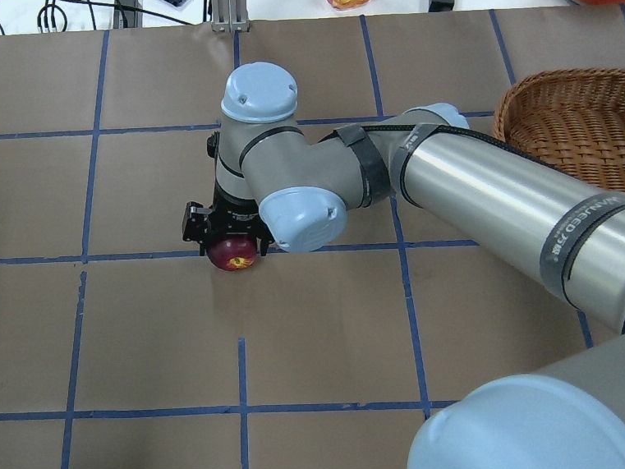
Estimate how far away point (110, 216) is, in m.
0.922
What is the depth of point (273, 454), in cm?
76.1
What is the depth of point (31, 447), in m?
0.777
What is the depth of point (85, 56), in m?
1.064
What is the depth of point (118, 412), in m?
0.794
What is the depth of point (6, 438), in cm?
78.6
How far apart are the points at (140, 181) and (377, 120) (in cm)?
41.1
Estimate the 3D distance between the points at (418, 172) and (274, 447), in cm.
42.6
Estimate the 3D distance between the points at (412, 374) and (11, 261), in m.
0.626
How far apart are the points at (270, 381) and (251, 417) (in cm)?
5.6
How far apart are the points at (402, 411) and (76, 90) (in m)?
0.766
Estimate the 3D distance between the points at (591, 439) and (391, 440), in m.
0.587
